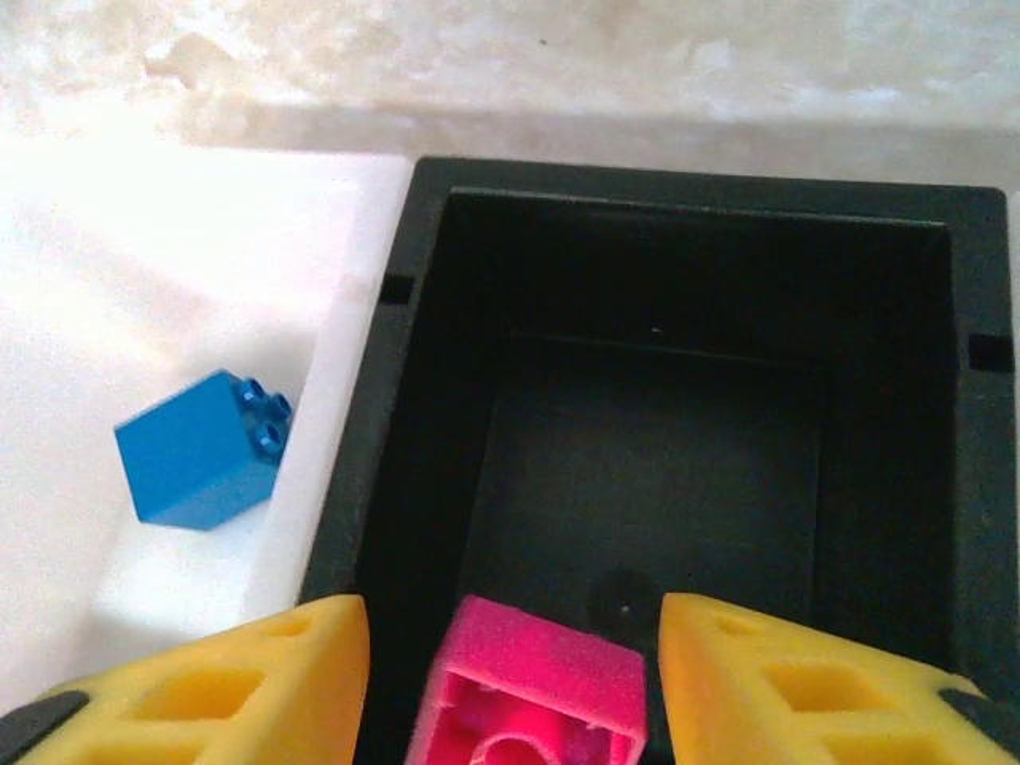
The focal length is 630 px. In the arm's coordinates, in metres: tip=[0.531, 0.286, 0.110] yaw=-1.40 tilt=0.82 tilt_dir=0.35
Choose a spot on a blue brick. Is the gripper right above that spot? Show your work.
Blue brick: pixel (200, 455)
Spot straight below the gripper: (574, 623)
Gap right in the image ≈ -0.103 m
Gap up in the image ≈ 0.045 m
Image right, in the arm's axes = (cos(yaw), sin(yaw)) = (cos(-1.40), sin(-1.40)) = (0.170, -0.985)
Image up, in the arm's axes = (-sin(yaw), cos(yaw)) = (0.985, 0.170)
Move = gap right × image right + gap up × image up = -0.103 × (0.170, -0.985) + 0.045 × (0.985, 0.170) = (0.027, 0.109) m
Goal = tip + move = (0.531, 0.286) + (0.027, 0.109) = (0.558, 0.395) m
Distance to move = √(0.027² + 0.109²) = 0.112 m
Lined up (within 0.02 m)? 0.112 ≥ 0.02, so no
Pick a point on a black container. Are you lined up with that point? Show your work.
Black container: pixel (643, 386)
Spot straight below the gripper: (574, 623)
Gap right in the image ≈ 0.024 m
Gap up in the image ≈ 0.069 m
Image right, in the arm's axes = (cos(yaw), sin(yaw)) = (cos(-1.40), sin(-1.40)) = (0.170, -0.985)
Image up, in the arm's axes = (-sin(yaw), cos(yaw)) = (0.985, 0.170)
Move = gap right × image right + gap up × image up = 0.024 × (0.170, -0.985) + 0.069 × (0.985, 0.170) = (0.072, -0.012) m
Goal = tip + move = (0.531, 0.286) + (0.072, -0.012) = (0.603, 0.274) m
Distance to move = √(0.072² + (-0.012)²) = 0.073 m
Lined up (within 0.02 m)? 0.073 ≥ 0.02, so no
